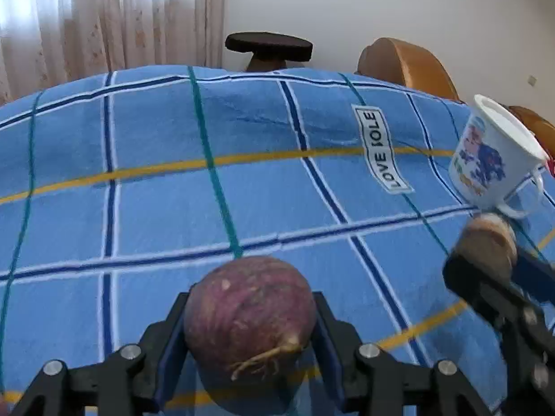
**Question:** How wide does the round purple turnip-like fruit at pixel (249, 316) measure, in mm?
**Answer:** 46 millimetres

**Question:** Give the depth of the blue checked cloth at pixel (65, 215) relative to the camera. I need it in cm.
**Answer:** 16.4 centimetres

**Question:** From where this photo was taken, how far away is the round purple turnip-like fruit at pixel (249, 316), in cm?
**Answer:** 7.8 centimetres

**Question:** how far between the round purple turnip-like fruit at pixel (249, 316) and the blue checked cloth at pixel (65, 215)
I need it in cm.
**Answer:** 16.2 centimetres

